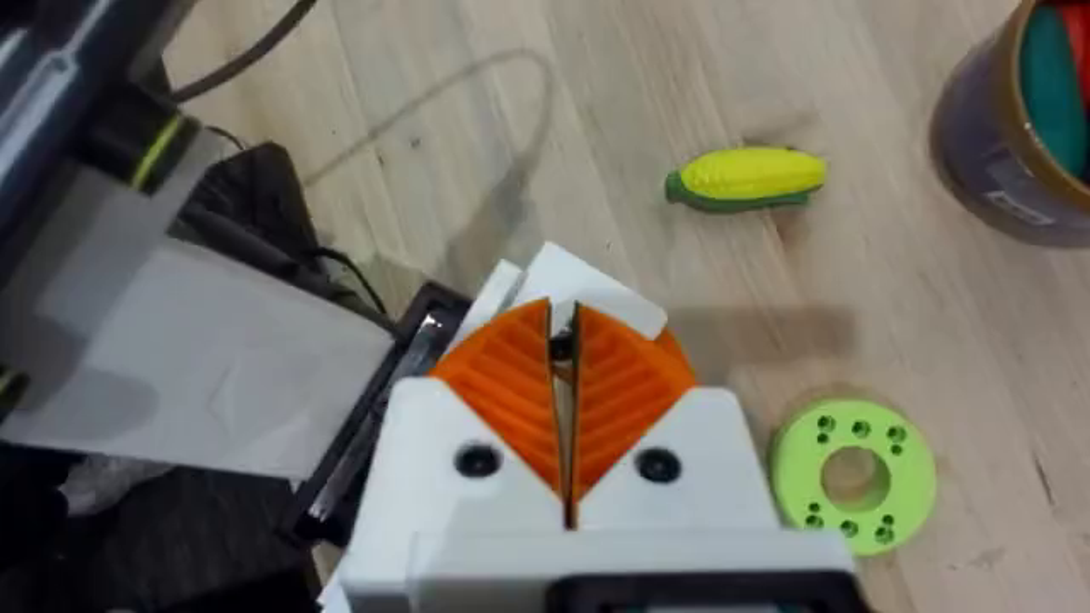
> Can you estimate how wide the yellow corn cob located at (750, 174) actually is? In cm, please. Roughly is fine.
about 4 cm
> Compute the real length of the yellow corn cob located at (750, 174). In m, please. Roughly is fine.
about 0.09 m
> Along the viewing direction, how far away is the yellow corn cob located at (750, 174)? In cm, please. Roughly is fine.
about 35 cm
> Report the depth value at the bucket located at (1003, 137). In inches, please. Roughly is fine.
about 11 in
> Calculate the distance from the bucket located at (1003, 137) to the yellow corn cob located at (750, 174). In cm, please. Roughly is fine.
about 12 cm
